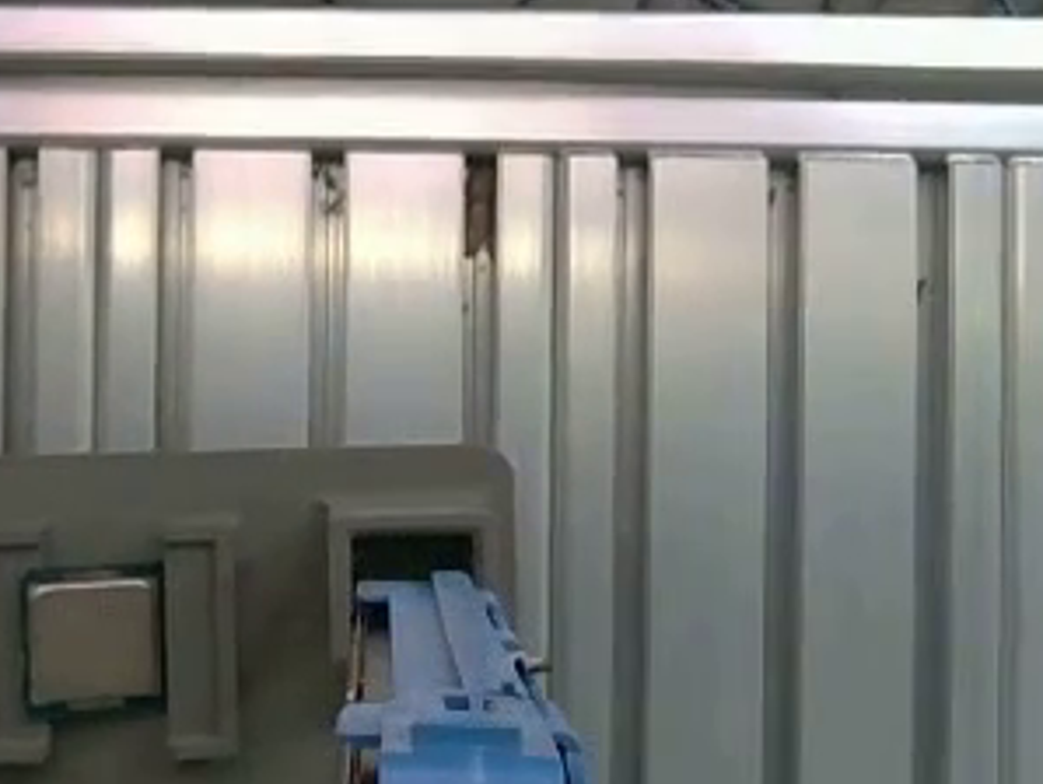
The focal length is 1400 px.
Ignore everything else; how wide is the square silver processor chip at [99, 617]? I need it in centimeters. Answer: About 3.2 centimetres
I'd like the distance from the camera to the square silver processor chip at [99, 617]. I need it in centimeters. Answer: About 34.4 centimetres
